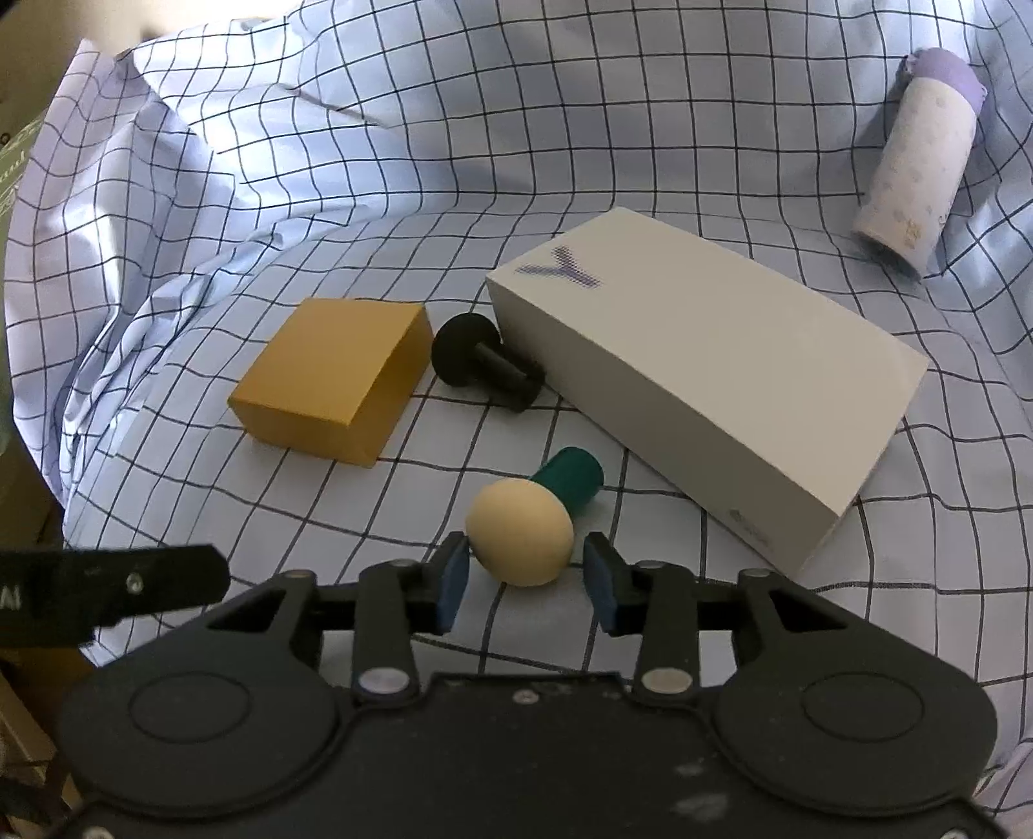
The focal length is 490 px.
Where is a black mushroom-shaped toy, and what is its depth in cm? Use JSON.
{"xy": [480, 368], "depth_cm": 22.7}
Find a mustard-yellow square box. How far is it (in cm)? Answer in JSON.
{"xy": [329, 381], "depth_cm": 21.8}
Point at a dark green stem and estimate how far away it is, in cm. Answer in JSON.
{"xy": [571, 479], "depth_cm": 17.7}
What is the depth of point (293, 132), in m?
0.336
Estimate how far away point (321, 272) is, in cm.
35.4
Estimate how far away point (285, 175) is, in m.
0.370
